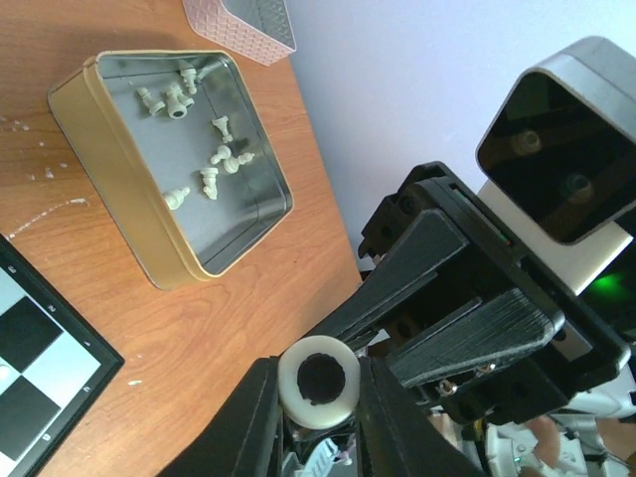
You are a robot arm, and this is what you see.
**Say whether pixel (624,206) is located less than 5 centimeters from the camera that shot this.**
no

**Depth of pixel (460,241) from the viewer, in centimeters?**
13.4 centimeters

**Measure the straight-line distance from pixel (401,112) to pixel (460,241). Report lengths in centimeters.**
59.9 centimeters

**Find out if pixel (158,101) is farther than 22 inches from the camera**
no

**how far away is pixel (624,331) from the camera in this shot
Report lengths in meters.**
0.200 meters

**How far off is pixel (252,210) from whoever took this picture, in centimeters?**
45.5 centimeters

